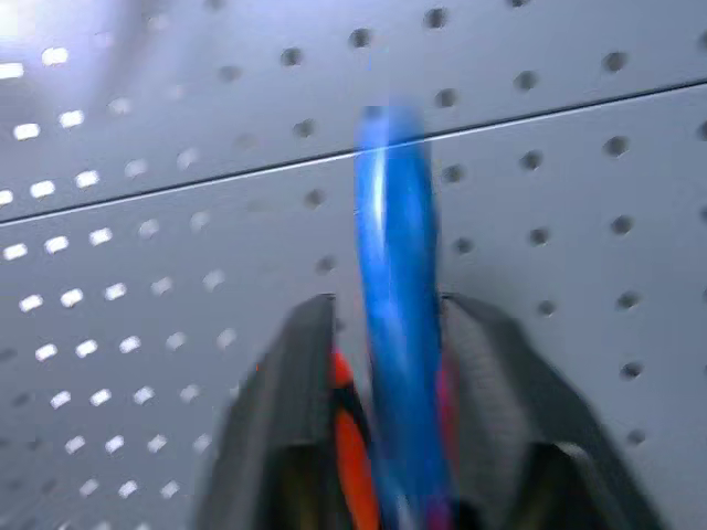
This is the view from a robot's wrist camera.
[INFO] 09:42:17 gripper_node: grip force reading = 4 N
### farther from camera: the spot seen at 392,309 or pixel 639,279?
pixel 639,279

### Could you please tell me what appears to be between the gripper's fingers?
A blurry, shiny blue elongated object

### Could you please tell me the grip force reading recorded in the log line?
The recorded grip force reading is 4 N.

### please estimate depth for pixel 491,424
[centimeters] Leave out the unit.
6.8

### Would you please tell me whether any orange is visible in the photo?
Yes, there is some orange near the bottom of the photo.

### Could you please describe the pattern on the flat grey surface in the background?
Rows of small round holes

